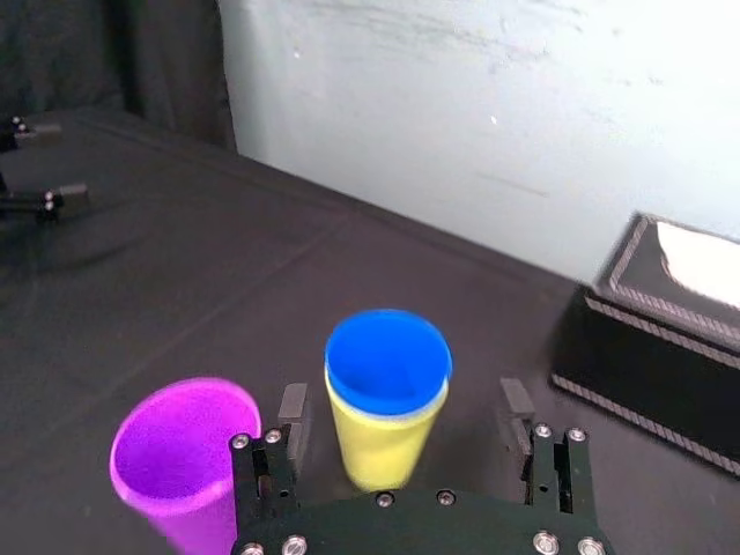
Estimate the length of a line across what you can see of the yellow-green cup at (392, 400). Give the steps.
Physical size ≈ 5.6 cm
Edges: (330, 400), (444, 400)
Size in pixels = 444 − 330 = 114 px
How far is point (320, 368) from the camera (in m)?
0.344
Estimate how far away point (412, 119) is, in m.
0.757
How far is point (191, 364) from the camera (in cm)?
34.0
